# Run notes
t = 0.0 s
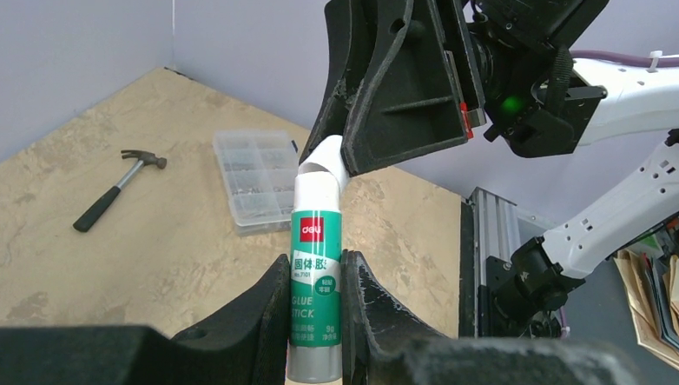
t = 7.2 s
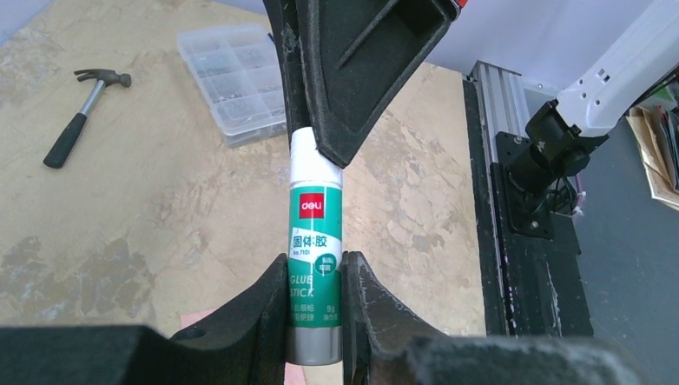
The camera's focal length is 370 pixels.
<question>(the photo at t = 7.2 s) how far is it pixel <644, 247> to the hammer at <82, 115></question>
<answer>834 millimeters</answer>
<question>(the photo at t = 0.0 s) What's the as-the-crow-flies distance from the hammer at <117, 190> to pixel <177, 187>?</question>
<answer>83 millimeters</answer>
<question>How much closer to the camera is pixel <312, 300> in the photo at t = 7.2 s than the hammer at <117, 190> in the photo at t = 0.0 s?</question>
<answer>419 millimeters</answer>
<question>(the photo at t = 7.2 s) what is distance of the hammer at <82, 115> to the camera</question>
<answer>474 millimeters</answer>
